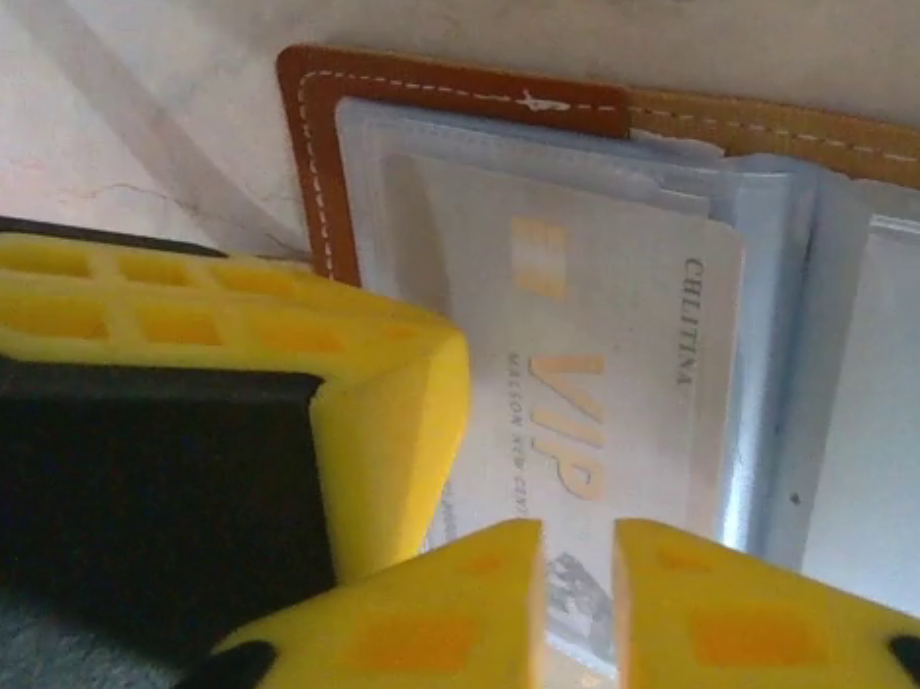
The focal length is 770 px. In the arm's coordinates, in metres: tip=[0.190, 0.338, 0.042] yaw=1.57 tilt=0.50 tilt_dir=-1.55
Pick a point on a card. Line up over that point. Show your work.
Card: at (595, 346)
Where the gripper would land: (636, 471)
Error right in the picture ≈ -0.007 m
Error up in the picture ≈ 0.018 m
Picture right, in the arm's axes = (cos(yaw), sin(yaw)) = (cos(1.57), sin(1.57)) = (0.001, 1.000)
Picture up, in the arm's axes = (-sin(yaw), cos(yaw)) = (-1.000, 0.001)
Move = error right · picture right + error up · picture up = -0.007 · (0.001, 1.000) + 0.018 · (-1.000, 0.001) = (-0.018, -0.007) m
Target = tip + move = (0.190, 0.338) + (-0.018, -0.007) = (0.172, 0.331) m
Distance to move = √((-0.018)² + (-0.007)²) = 0.019 m
Lined up before moving (within 0.02 m)? 0.019 < 0.02, so yes
